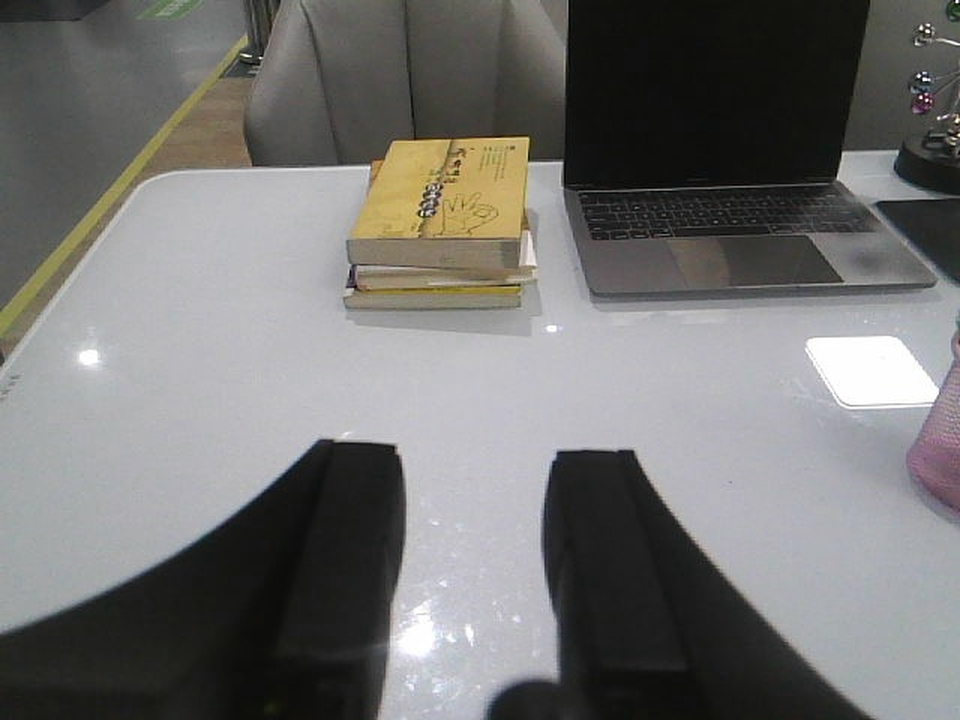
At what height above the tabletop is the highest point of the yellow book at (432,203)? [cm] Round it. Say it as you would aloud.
Seven centimetres
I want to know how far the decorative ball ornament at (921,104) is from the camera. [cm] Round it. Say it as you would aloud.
Eighty centimetres
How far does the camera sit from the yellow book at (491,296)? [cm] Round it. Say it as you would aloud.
Sixty-three centimetres
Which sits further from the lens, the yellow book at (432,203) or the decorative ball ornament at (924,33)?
The decorative ball ornament
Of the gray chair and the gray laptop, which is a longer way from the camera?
The gray chair
